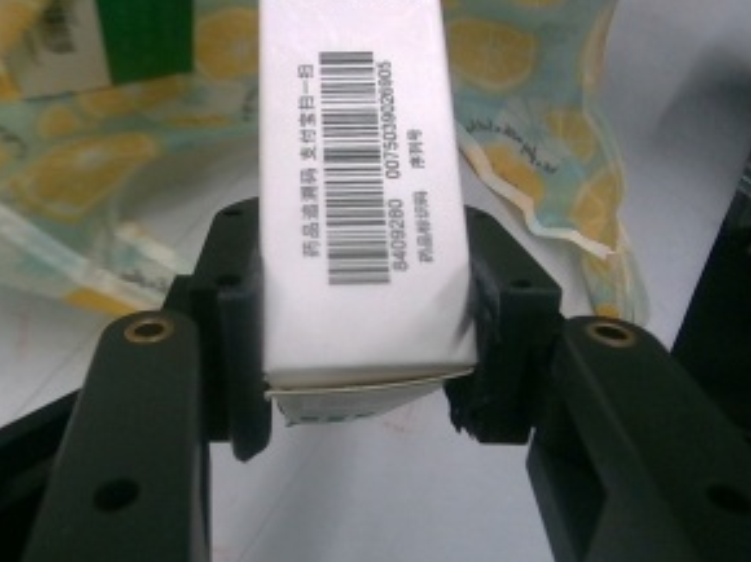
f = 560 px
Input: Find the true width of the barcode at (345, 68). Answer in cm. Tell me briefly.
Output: Something like 1.0 cm.
